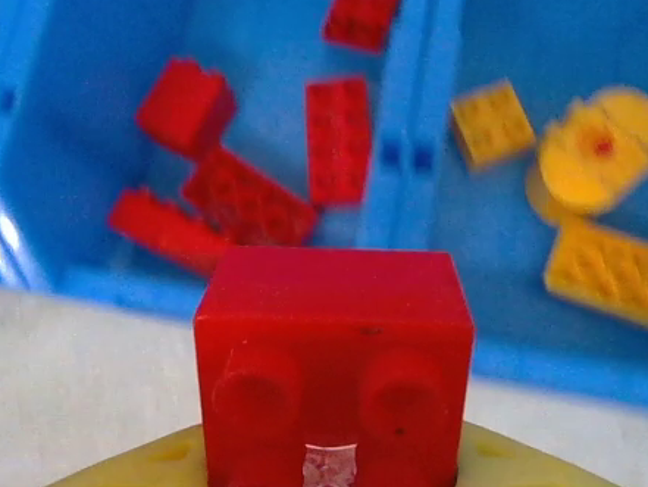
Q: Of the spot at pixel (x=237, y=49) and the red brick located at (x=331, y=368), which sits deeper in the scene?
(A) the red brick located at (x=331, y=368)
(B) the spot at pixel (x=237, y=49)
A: (B) the spot at pixel (x=237, y=49)
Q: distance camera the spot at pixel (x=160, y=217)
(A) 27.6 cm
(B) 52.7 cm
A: (A) 27.6 cm
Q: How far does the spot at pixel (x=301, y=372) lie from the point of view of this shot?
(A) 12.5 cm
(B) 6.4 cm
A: (B) 6.4 cm
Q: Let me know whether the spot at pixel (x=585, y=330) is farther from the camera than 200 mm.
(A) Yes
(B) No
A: (A) Yes
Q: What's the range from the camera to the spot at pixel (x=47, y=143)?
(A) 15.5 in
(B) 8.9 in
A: (B) 8.9 in
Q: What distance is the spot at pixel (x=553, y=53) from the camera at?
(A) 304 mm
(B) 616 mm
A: (A) 304 mm
